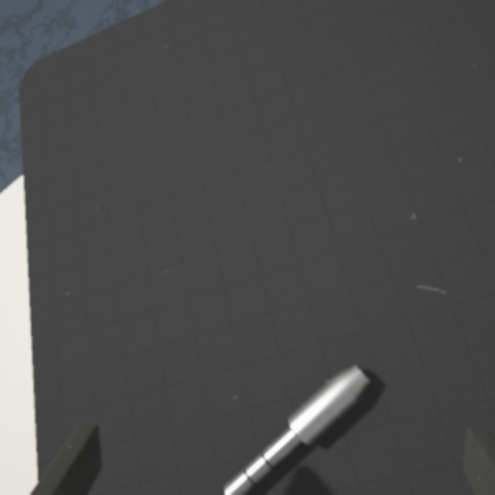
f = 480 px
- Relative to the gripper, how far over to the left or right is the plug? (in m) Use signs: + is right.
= 0.007
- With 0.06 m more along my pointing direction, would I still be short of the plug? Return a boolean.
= False
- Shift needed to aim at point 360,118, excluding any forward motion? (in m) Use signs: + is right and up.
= 0.030, 0.076
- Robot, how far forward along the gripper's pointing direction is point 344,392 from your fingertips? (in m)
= 0.035
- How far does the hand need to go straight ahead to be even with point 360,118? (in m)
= 0.093
